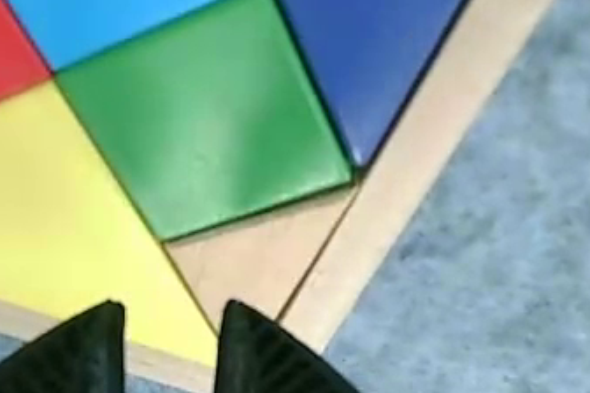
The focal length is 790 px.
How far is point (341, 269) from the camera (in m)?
0.140
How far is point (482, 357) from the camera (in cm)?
15.6
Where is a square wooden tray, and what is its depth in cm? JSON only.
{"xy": [474, 48], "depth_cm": 11.3}
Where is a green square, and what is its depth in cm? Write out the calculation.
Pixel: (204, 118)
Edge pixels: (111, 170), (307, 79)
Apparent size = √((307 - 111)² + (170 - 79)²) = 216 px
Actual size ≈ 3.5 cm
Depth = focal length × actual size / apparent size = 790 × 3.5 / 216 = 12.8 cm
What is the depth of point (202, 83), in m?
0.120
